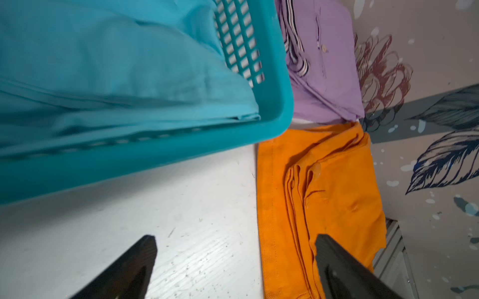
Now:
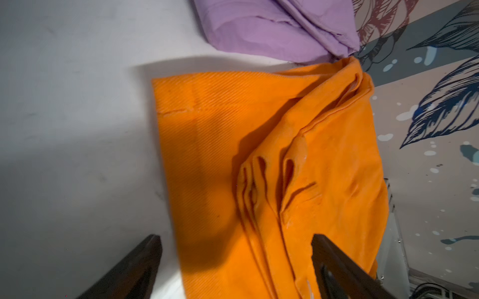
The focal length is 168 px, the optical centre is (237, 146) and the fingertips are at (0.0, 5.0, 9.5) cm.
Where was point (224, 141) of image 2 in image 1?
[282, 157]
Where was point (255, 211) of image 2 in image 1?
[292, 192]
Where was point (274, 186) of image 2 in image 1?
[302, 183]
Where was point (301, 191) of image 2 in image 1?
[316, 191]
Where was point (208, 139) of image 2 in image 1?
[276, 154]
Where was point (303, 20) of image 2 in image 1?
[325, 101]
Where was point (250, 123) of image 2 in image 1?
[293, 151]
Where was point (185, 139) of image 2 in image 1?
[268, 153]
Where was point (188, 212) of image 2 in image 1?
[264, 184]
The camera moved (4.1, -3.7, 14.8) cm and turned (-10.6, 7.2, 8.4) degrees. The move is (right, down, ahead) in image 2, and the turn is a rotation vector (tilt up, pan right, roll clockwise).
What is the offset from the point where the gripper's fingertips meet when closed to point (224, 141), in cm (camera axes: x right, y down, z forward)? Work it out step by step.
In image 1: (282, 157)
Lens distortion: small
Corrected for the turn = (282, 157) rotated by (10.6, -7.2, -8.4) degrees = (259, 121)
Disparity in x = 259 - 224 = 35 px
Pixels from centre = 259 - 237 = 22 px
Depth = (focal length * move right - pixels from centre * move ahead) / disparity = (168 * 4.1 - 22 * 14.8) / 35 = (688.8 - 325.6) / 35 = 363.2 / 35 = 10.4 cm
Right of the camera = (x - centre x) * depth / focal length = (224 - 237) * 10.4 / 168 = -0.8 cm
Down from the camera = (y - centre y) * depth / focal length = (141 - 146) * 10.4 / 168 = -0.3 cm
From the fingertips = (right, down, depth) - fingertips = (-0.8, -0.3, 10.4) - (0.0, 5.0, 9.5) = (-0.8, -5.3, 0.9) cm
Would the fingertips close on that exact spot? no
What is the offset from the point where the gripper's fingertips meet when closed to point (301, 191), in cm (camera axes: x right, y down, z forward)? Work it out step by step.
In image 1: (316, 191)
Lens distortion: small
Corrected for the turn = (316, 191) rotated by (10.6, -7.2, -8.4) degrees = (293, 148)
Disparity in y = 148 - 191 = -43 px
Pixels from centre = 148 - 146 = 2 px
Depth = (focal length * move down - pixels from centre * move ahead) / disparity = (168 * (-3.7) - 2 * 14.8) / (-43) = (-621.6 - 29.6) / (-43) = -651.2 / (-43) = 15.1 cm
Right of the camera ~ 5.8 cm
Down from the camera ~ 3.8 cm
From the fingertips = (right, down, depth) - fingertips = (5.8, 3.8, 15.1) - (0.0, 5.0, 9.5) = (5.8, -1.2, 5.6) cm
Would the fingertips close on that exact spot? no
